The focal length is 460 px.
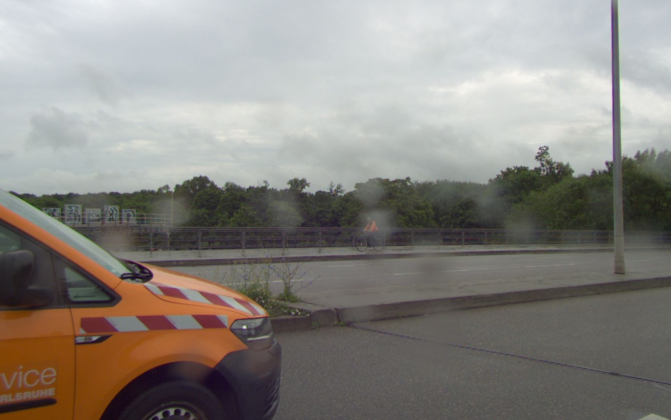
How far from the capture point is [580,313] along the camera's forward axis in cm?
685

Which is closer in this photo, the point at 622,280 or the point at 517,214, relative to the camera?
the point at 622,280

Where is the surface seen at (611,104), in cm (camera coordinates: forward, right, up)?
(1148, 662, 244)

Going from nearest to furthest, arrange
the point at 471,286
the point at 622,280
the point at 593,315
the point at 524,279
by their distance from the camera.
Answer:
the point at 593,315 < the point at 471,286 < the point at 524,279 < the point at 622,280

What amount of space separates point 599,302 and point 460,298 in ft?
7.60

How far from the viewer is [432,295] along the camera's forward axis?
7.20 m

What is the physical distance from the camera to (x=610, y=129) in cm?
1152

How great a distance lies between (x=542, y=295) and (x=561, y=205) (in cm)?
4609

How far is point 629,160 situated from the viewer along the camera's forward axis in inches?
1887

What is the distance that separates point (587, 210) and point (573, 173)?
477 inches

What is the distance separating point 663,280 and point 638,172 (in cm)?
4011

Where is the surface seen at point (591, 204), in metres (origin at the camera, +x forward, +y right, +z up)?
(53.47, 28.61, 0.61)

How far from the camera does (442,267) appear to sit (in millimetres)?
13855

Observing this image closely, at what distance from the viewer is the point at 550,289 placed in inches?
348

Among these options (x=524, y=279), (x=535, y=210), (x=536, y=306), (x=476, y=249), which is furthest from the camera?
(x=535, y=210)

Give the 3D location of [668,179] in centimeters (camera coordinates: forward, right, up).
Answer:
(4576, 3162, 277)

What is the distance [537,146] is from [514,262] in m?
59.5

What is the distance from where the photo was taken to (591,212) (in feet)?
158

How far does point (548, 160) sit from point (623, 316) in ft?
226

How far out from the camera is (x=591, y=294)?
8665 millimetres

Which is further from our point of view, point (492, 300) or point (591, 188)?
point (591, 188)

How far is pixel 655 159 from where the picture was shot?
2059 inches

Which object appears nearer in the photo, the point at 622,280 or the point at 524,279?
the point at 524,279
